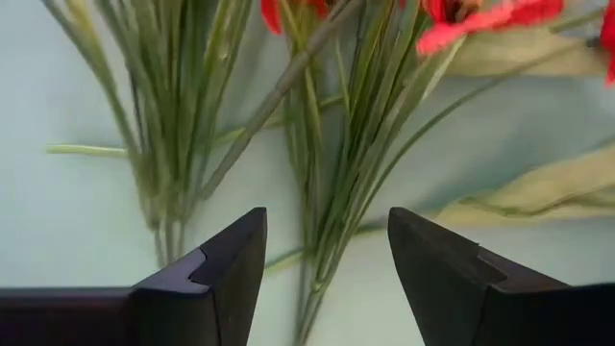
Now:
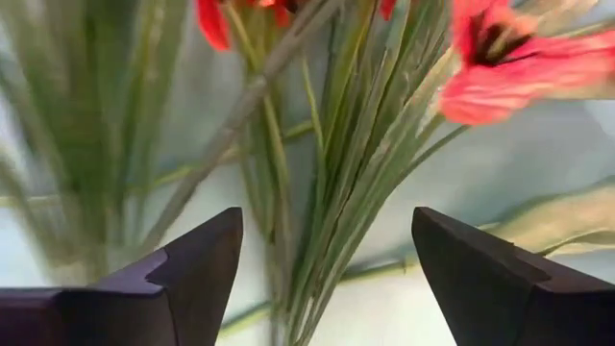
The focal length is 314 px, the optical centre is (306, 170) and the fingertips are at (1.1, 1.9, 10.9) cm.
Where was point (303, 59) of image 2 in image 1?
[336, 39]
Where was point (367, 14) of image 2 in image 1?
[388, 5]
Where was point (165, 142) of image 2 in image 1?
[226, 108]
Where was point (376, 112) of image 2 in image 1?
[391, 86]
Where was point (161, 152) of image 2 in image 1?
[222, 116]
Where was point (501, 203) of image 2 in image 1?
[506, 171]
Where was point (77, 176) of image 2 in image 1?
[163, 126]
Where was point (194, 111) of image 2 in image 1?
[249, 83]
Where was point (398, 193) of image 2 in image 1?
[411, 155]
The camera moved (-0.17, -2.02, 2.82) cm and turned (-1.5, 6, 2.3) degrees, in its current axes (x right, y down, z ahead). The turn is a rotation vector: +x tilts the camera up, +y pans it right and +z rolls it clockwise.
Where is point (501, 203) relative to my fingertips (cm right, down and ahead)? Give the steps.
Match in image 1: (506, 171)
Lens distortion: small
With the camera's turn undone = (506, 171) rotated by (1.5, -6, -2.3) degrees = (462, 156)
Parallax in y = 156 - 203 = -47 px
Pixels from centre = 156 - 170 = -14 px
Depth = (focal length * move down - pixels from centre * move ahead) / parallax = (314 * (-2.02) - (-14) * 2.82) / (-47) = (-634.28 - (-39.48)) / (-47) = -594.8 / (-47) = 12.7 cm
Right of the camera = (x - centre x) * depth / focal length = (501 - 306) * 12.7 / 314 = 7.9 cm
Down from the camera = (y - centre y) * depth / focal length = (203 - 170) * 12.7 / 314 = 1.3 cm
From the fingertips = (right, down, depth) - fingertips = (7.9, 1.3, 12.7) - (1.1, 1.9, 10.9) = (6.8, -0.6, 1.8) cm
If I closed now, would that point be between the fingertips? no
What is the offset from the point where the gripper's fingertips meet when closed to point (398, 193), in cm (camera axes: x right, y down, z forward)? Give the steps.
Match in image 1: (411, 155)
Lens distortion: small
With the camera's turn undone = (411, 155) rotated by (1.5, -6, -2.3) degrees = (375, 144)
Parallax in y = 144 - 193 = -49 px
Pixels from centre = 144 - 170 = -26 px
Depth = (focal length * move down - pixels from centre * move ahead) / parallax = (314 * (-2.02) - (-26) * 2.82) / (-49) = (-634.28 - (-73.32)) / (-49) = -560.96 / (-49) = 11.4 cm
Right of the camera = (x - centre x) * depth / focal length = (398 - 306) * 11.4 / 314 = 3.3 cm
Down from the camera = (y - centre y) * depth / focal length = (193 - 170) * 11.4 / 314 = 0.8 cm
From the fingertips = (right, down, depth) - fingertips = (3.3, 0.8, 11.4) - (1.1, 1.9, 10.9) = (2.2, -1.1, 0.5) cm
If I closed now, would that point be between the fingertips? maybe
